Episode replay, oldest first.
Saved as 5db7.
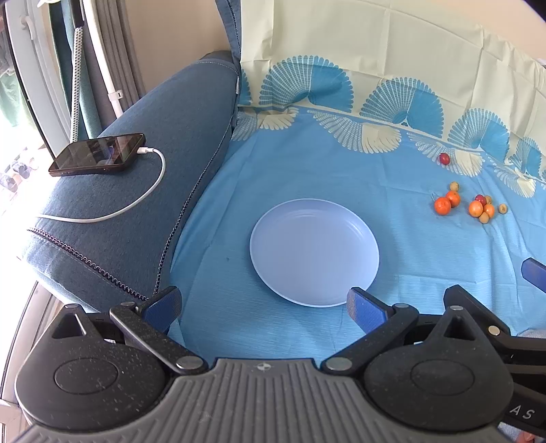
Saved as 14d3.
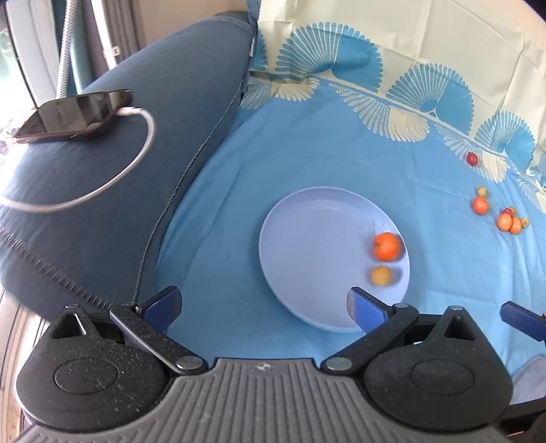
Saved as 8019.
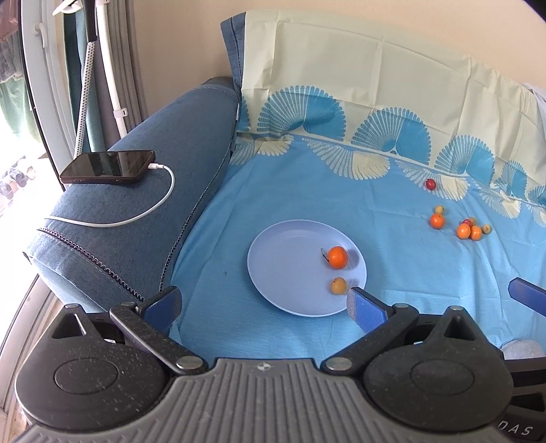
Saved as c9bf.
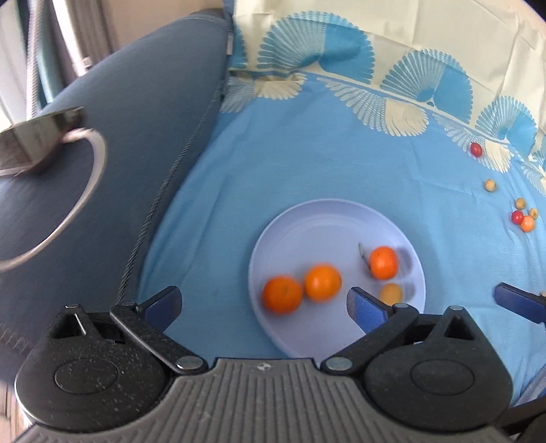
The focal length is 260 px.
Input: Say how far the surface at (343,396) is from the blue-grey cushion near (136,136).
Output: 26.3 cm
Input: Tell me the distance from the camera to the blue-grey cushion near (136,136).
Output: 22.0 cm
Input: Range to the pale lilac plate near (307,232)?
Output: 28.5 cm
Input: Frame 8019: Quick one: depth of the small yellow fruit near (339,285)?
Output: 37.3 cm
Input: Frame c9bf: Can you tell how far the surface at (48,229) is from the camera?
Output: 13.0 cm
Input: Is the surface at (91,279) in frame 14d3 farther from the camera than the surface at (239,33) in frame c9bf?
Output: No
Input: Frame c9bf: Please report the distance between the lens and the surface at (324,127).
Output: 39.9 cm
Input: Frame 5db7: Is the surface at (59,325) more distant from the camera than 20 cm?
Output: No
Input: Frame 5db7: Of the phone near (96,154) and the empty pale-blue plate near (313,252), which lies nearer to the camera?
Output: The phone
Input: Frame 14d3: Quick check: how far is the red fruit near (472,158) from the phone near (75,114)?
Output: 73.6 cm
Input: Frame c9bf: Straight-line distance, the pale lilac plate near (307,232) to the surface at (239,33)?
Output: 43.5 cm
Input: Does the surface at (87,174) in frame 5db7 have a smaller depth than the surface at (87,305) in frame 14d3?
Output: No
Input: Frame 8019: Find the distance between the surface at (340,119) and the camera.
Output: 65.9 cm
